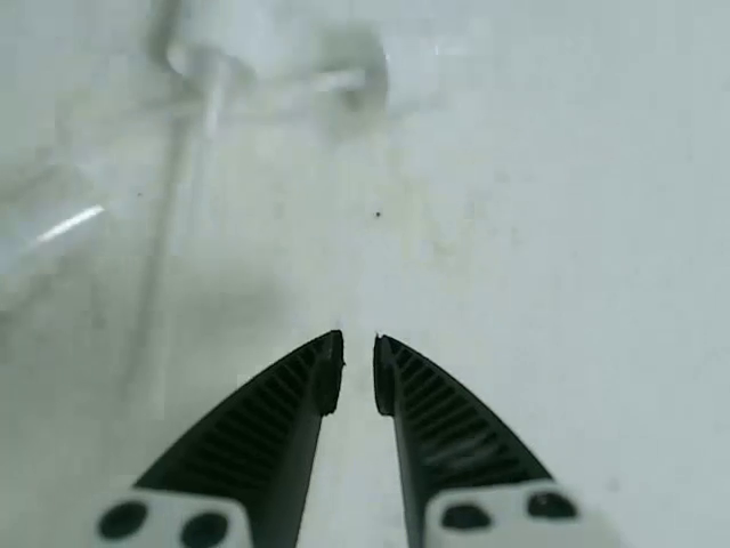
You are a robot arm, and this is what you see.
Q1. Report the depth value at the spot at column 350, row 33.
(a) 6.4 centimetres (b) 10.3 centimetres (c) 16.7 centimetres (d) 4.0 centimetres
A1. c

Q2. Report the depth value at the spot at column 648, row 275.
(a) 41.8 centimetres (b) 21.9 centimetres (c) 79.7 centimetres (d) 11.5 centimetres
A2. b

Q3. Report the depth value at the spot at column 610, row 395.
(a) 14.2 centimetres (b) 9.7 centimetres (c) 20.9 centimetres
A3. c

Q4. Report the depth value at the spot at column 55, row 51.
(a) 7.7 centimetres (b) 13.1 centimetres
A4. b

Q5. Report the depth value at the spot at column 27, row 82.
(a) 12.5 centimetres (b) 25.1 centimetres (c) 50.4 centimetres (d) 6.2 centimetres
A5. a

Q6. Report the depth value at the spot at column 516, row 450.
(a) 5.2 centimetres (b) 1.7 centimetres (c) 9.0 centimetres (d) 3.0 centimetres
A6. c

